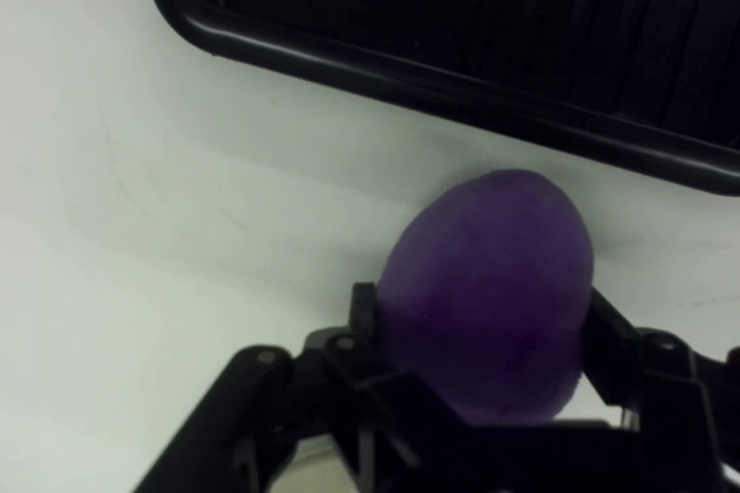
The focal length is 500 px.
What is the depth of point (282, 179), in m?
0.20
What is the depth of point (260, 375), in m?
0.11
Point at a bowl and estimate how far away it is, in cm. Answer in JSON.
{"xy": [316, 472], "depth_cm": 16.4}
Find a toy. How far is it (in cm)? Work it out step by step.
Pixel: (497, 259)
Endpoints: (379, 297), (589, 297)
Size in pixels = 589 - 379 = 210 px
True size: about 6.1 cm
Distance from the camera = focal length * true size / size in pixels = 500 * 6.1 / 210 = 14.5 cm
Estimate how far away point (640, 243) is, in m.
0.19
